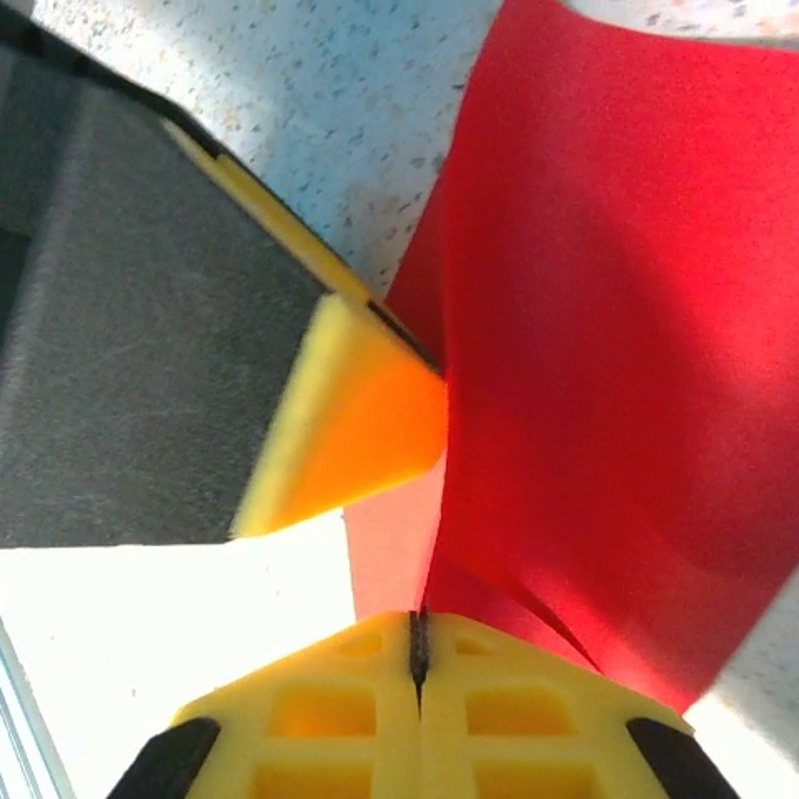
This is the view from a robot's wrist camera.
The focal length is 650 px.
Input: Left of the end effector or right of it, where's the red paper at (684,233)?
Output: right
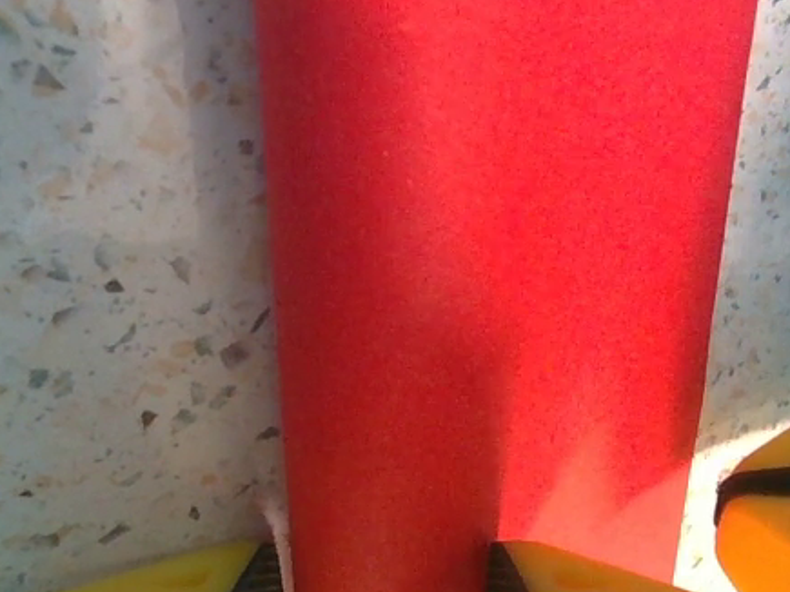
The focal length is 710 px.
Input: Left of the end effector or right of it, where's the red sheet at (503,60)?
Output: right
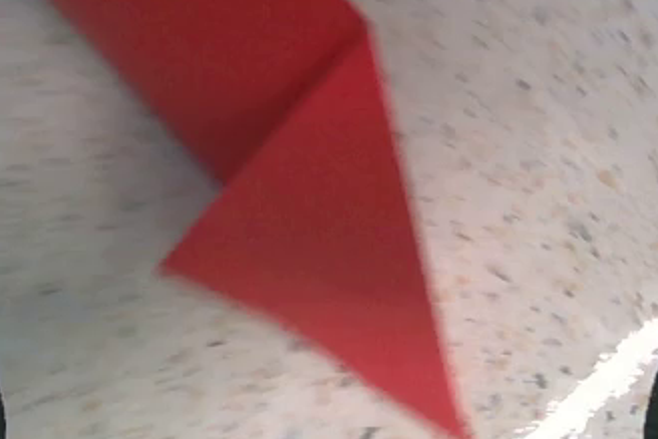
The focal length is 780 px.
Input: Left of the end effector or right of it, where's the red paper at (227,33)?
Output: left
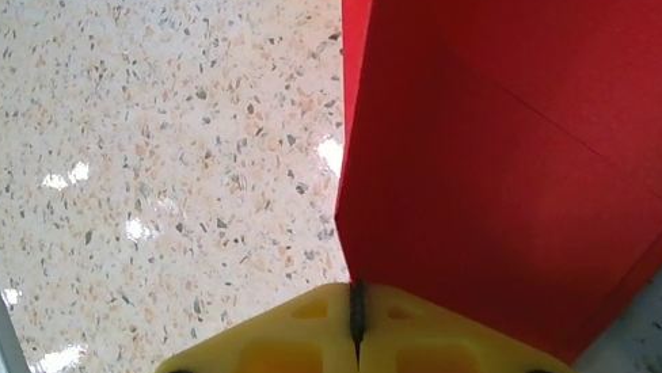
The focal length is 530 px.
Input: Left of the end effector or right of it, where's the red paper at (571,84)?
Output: right
